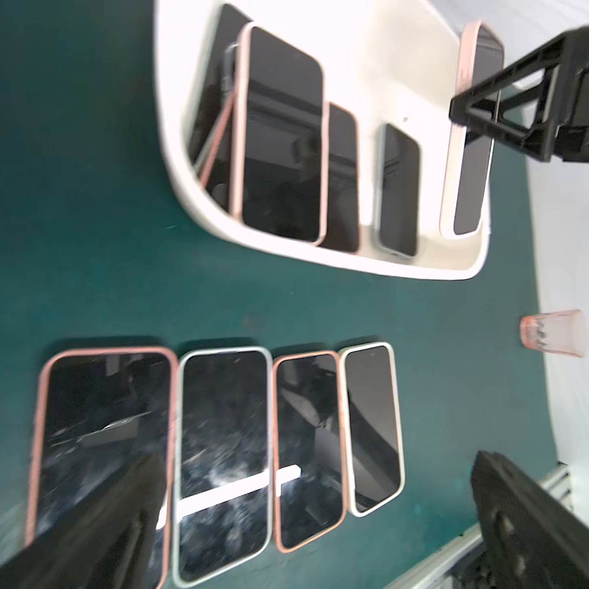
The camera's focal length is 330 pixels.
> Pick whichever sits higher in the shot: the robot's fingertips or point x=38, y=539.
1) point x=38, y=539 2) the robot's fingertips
2
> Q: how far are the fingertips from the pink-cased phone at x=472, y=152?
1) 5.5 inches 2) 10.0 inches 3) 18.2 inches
2
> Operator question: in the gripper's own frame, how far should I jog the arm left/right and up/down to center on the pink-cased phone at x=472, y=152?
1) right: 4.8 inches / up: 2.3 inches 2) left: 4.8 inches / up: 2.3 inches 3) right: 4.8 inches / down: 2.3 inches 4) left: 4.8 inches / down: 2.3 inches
1
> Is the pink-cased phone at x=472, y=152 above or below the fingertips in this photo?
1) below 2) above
2
